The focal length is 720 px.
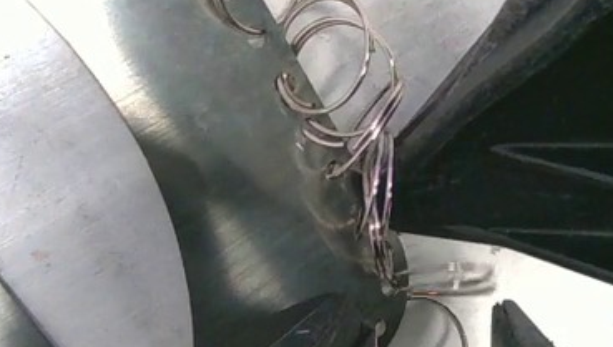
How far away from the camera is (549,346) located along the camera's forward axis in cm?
10.6

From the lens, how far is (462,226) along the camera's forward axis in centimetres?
13.2

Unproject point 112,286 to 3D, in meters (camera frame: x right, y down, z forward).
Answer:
(-0.034, 0.021, 0.138)

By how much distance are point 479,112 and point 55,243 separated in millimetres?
77

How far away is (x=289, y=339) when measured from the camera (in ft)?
0.38

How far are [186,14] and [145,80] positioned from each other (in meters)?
0.01

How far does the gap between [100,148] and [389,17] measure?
63 millimetres

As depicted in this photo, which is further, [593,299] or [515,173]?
[593,299]

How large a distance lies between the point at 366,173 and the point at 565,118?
5.6 centimetres

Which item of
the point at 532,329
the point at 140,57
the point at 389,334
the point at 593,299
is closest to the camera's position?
the point at 532,329

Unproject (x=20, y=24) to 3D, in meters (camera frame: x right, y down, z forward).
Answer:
(-0.045, -0.024, 0.131)

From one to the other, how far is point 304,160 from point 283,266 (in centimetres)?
2.2

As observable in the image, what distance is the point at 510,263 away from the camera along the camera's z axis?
0.559ft

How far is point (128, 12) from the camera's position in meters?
0.14

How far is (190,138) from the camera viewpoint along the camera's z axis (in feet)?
0.46

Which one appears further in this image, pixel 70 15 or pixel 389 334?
pixel 389 334

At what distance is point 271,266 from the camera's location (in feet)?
0.49

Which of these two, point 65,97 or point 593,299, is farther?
point 593,299

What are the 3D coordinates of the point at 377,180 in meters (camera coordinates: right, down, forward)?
(0.015, 0.001, 0.148)

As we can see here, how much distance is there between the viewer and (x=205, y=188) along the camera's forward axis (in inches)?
5.63

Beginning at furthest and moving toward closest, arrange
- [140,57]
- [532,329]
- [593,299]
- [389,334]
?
1. [593,299]
2. [389,334]
3. [140,57]
4. [532,329]

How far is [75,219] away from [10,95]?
23mm

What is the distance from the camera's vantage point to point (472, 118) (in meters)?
0.11
